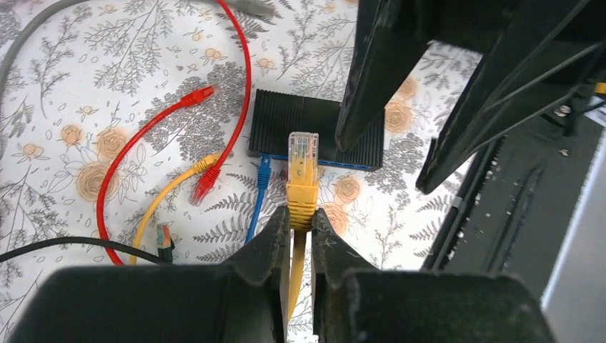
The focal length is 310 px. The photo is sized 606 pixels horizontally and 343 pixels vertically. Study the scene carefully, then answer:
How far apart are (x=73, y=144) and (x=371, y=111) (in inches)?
12.12

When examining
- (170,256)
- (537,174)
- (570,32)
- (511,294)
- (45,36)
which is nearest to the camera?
(511,294)

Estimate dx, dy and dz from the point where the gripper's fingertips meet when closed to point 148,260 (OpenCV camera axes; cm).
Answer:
(-13.4, 5.6, 11.8)

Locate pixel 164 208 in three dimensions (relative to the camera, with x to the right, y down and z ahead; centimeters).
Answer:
(-14.1, 3.4, 30.8)

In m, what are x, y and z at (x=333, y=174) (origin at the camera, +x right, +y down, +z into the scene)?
(0.032, 0.000, 0.340)

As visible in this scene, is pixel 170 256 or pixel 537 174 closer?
pixel 170 256

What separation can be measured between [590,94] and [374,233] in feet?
1.151

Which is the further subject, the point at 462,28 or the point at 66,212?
the point at 66,212

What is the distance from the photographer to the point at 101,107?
1.030 feet

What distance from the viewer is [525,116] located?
0.129 meters

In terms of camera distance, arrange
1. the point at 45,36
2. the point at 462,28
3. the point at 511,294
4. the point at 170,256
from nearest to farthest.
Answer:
1. the point at 511,294
2. the point at 462,28
3. the point at 170,256
4. the point at 45,36

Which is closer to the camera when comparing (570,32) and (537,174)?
(570,32)

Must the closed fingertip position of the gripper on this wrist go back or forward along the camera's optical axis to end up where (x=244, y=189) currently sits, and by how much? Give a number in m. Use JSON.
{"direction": "forward", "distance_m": 0.173}

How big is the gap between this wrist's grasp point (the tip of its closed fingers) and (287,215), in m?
0.021

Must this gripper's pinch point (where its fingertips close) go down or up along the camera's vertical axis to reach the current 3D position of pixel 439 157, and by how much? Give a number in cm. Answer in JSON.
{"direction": "up", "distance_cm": 2.5}

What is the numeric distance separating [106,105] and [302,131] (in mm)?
205

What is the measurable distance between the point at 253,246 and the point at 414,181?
29.5cm

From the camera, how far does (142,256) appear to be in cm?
26.5

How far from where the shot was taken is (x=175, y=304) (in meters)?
0.032

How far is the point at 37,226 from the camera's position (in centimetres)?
28.8

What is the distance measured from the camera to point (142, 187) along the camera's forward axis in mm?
308

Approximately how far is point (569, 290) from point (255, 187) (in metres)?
0.384

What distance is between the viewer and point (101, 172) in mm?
304

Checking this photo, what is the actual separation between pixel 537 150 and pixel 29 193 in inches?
22.21

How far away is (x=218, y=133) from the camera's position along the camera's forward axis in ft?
1.075

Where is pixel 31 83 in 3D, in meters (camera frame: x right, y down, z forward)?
(-0.276, -0.093, 0.308)

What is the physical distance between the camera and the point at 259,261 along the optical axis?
3.23 inches
